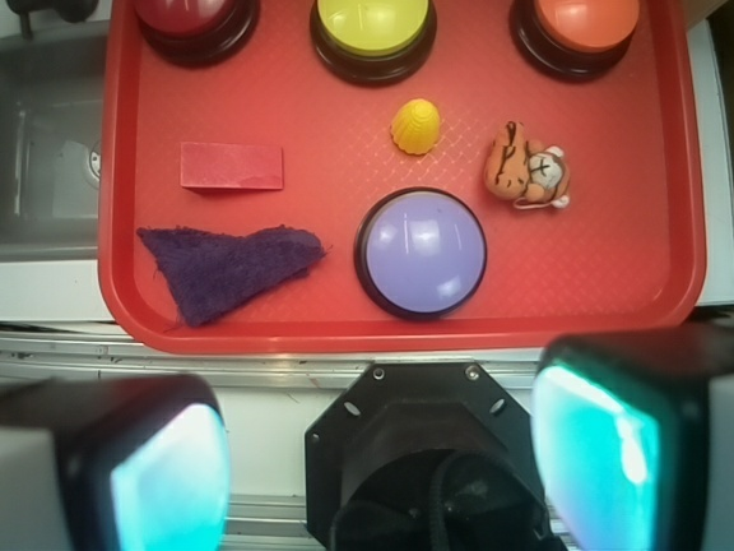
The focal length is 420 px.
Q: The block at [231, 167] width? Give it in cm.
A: 3.0 centimeters
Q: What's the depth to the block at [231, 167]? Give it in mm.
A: 272 millimeters
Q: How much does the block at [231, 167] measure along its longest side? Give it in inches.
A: 2.5 inches
